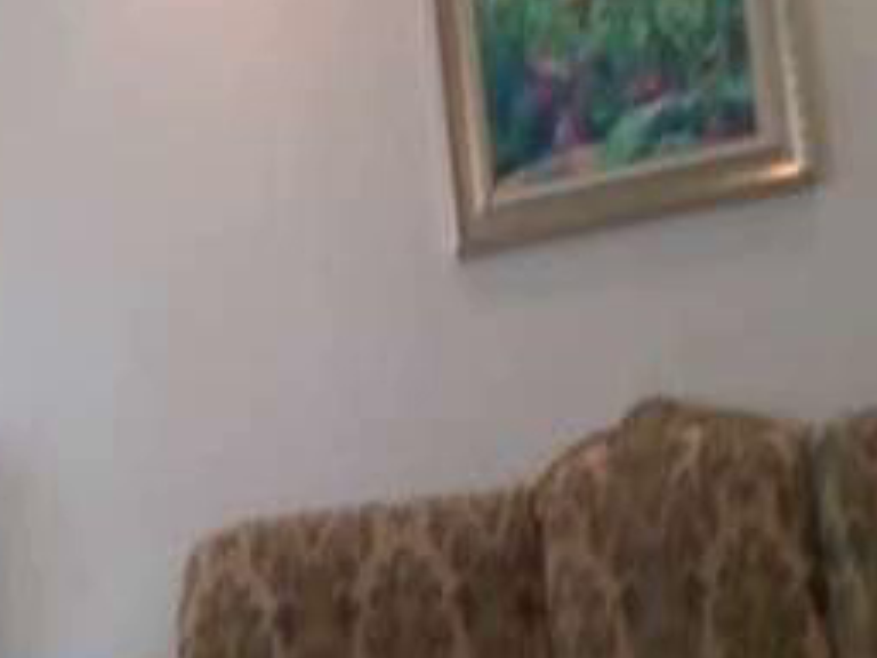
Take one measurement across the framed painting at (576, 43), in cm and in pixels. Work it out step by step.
Actual size ≈ 77.9 cm
Edge pixels: (447, 70), (790, 1)
Size in the image = sqrt((790 - 447)^2 + (70 - 1)^2) = 350 px
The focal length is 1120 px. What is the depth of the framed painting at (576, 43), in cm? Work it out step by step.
Distance from the camera = focal length * actual size / size in the image = 1120 * 77.9 / 350 = 249.3 cm
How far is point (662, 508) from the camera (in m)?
2.155
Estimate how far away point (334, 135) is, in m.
2.645
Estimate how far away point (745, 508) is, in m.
2.129
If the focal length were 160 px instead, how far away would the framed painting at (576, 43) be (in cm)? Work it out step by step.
Distance from the camera = focal length * actual size / size in the image = 160 * 77.9 / 350 = 35.6 cm
